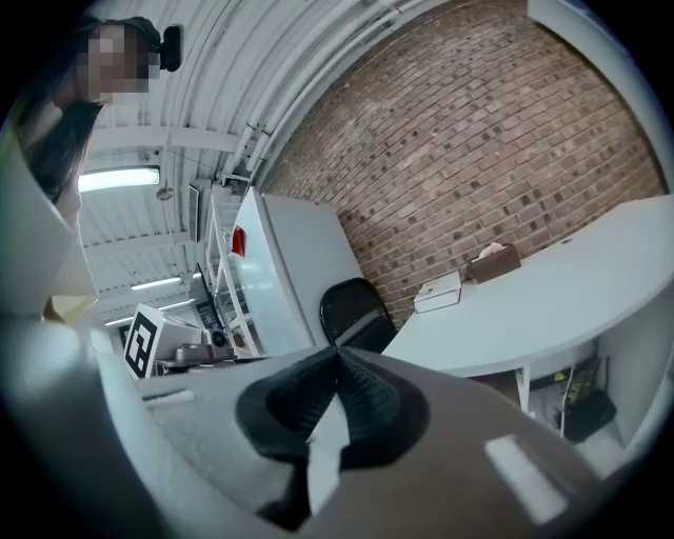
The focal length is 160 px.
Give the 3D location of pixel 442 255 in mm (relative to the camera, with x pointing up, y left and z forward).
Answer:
(70, -549, 742)

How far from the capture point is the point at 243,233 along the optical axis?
73.8cm

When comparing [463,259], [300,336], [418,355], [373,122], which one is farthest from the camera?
[373,122]

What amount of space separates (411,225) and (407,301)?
17.53 inches

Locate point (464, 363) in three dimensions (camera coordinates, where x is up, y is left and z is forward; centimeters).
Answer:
(-18.3, -24.4, 23.0)

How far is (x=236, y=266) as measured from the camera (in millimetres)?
912

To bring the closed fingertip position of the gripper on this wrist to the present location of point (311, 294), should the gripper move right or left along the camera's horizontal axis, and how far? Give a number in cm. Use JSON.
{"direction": "left", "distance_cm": 10.6}

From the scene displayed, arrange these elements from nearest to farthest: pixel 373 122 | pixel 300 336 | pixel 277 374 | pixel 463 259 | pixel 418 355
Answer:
pixel 277 374 < pixel 418 355 < pixel 300 336 < pixel 463 259 < pixel 373 122

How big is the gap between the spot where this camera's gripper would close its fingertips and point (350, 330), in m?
0.63

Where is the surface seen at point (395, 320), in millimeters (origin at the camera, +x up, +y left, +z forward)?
(-336, -373, 967)

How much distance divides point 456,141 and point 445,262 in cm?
64.5

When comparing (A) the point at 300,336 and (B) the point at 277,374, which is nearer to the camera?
(B) the point at 277,374

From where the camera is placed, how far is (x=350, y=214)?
1.06 meters

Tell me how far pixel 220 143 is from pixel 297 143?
835 millimetres

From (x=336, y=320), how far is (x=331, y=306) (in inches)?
2.44

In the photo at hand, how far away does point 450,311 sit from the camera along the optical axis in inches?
18.99

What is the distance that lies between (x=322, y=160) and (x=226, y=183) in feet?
4.42

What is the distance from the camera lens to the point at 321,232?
0.87 m

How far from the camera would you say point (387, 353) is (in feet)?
1.39

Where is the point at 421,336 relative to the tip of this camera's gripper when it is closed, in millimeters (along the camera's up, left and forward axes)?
(-151, -260, 318)

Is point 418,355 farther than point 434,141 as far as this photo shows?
No

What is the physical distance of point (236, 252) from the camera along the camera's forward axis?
77.6 cm

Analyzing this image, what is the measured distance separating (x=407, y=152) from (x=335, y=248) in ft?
2.31

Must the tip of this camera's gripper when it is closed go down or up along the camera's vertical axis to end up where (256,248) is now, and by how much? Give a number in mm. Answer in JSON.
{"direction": "up", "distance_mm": 142}

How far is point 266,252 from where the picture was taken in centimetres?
60.9

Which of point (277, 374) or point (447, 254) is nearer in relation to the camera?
point (277, 374)

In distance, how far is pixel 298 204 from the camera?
829 millimetres
